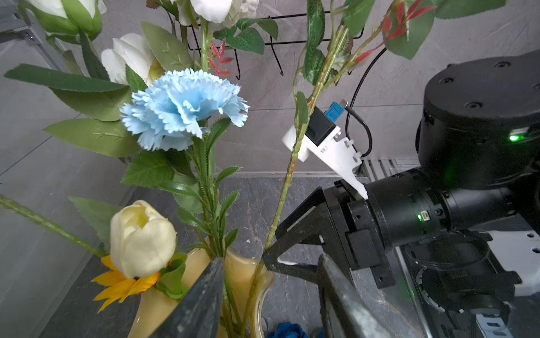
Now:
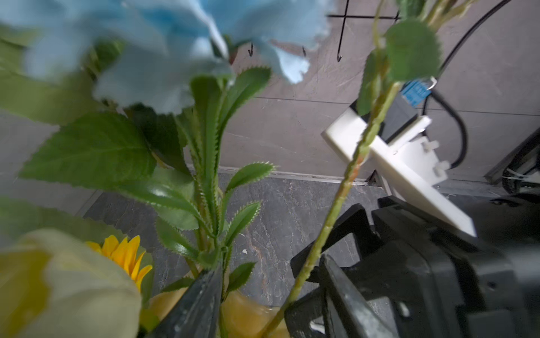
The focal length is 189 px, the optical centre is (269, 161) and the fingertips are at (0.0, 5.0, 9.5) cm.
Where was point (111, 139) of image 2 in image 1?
[152, 162]
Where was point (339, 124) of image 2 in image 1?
[289, 135]
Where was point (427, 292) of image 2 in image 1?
[330, 227]
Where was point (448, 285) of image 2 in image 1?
[340, 221]
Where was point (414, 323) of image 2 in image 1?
[326, 245]
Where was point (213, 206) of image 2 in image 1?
[209, 194]
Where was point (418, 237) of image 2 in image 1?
[333, 199]
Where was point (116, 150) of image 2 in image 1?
[155, 167]
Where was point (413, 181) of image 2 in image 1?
[334, 167]
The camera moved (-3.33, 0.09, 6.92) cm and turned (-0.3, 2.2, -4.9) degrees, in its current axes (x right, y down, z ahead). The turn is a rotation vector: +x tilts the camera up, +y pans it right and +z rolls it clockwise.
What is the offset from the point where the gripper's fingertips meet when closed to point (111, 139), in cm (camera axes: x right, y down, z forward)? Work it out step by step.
In image 1: (152, 162)
Lens distortion: small
Corrected for the turn = (152, 162) rotated by (0.3, -2.2, 4.9) degrees = (142, 150)
Disparity in x = 142 - 111 = 31 px
Pixels from centre = 142 - 269 = -127 px
Depth = (focal length * move right - pixels from centre * move ahead) / disparity = (189 * (-3.33) - (-127) * 6.92) / 31 = (-629.37 - (-878.84)) / 31 = 249.47 / 31 = 8.0 cm
Right of the camera = (x - centre x) * depth / focal length = (111 - 269) * 8.0 / 189 = -6.7 cm
Down from the camera = (y - centre y) * depth / focal length = (139 - 161) * 8.0 / 189 = -0.9 cm
Offset = (right, down, depth) - fingertips = (-6.7, -0.9, 8.0) - (0.0, 5.0, 9.5) = (-6.7, -5.9, -1.5) cm
If I closed now, would that point be between the fingertips? no
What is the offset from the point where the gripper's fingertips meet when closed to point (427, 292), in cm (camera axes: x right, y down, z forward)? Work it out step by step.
In image 1: (330, 227)
Lens distortion: small
Corrected for the turn = (330, 227) rotated by (0.3, -2.2, 4.9) degrees = (316, 230)
Disparity in x = 316 - 427 = -111 px
Pixels from centre = 316 - 269 = 47 px
Depth = (focal length * move right - pixels from centre * move ahead) / disparity = (189 * (-3.33) - 47 * 6.92) / (-111) = (-629.37 - 325.24) / (-111) = -954.61 / (-111) = 8.6 cm
Right of the camera: about 7.2 cm
Down from the camera: about 5.6 cm
Offset = (right, down, depth) - fingertips = (7.2, 5.6, 8.6) - (0.0, 5.0, 9.5) = (7.2, 0.6, -0.9) cm
If I closed now, would that point be between the fingertips? no
